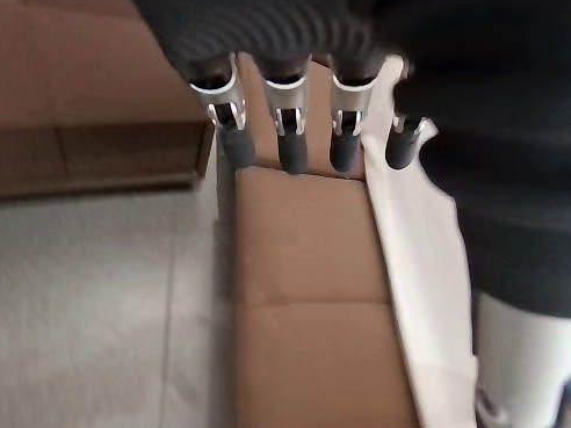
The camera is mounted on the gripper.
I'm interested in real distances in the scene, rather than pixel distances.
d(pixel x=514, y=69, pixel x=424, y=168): 2 cm
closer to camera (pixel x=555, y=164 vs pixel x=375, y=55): pixel x=555, y=164
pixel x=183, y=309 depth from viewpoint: 71 cm
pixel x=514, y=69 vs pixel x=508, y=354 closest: pixel x=514, y=69
